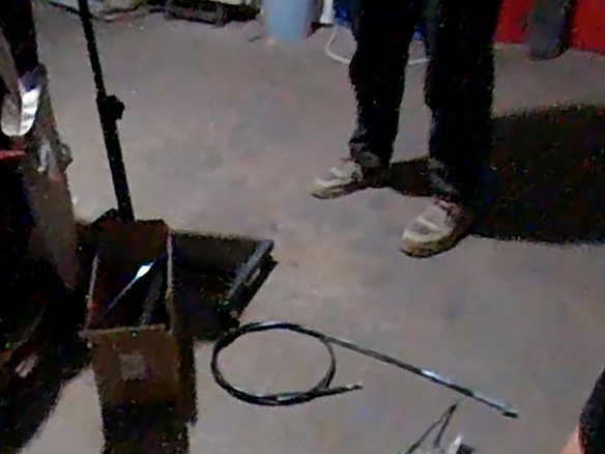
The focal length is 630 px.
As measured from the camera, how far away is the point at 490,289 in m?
1.54

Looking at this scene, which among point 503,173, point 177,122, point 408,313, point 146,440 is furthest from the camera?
point 177,122

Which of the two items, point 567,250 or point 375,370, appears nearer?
point 375,370

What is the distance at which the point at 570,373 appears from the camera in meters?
1.29

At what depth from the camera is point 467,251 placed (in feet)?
5.49

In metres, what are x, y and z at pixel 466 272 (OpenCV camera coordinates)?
(0.420, 0.115, 1.610)

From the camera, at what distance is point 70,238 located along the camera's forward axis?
1.22 metres

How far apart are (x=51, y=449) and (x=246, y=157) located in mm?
1349

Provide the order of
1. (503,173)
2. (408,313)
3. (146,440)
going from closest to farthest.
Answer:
(146,440), (408,313), (503,173)

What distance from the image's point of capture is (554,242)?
170.6cm

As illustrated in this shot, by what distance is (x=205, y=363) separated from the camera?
4.263 ft

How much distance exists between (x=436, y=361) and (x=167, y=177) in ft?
3.59

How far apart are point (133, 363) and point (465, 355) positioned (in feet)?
2.29

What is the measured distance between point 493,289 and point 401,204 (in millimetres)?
473

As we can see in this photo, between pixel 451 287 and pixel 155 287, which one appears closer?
pixel 155 287

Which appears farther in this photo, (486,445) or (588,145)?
(588,145)

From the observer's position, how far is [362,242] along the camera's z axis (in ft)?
5.78

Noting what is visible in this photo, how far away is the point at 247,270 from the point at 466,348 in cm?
56.0

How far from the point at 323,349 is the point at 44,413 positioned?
572mm

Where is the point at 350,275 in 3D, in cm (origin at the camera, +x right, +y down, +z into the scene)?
(12.3, 12.3, 161.2)

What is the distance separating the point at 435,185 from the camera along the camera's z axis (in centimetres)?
193.3

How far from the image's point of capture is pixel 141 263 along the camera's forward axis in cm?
129.8

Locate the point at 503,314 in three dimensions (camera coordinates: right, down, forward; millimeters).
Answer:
(469, 204, 1465)
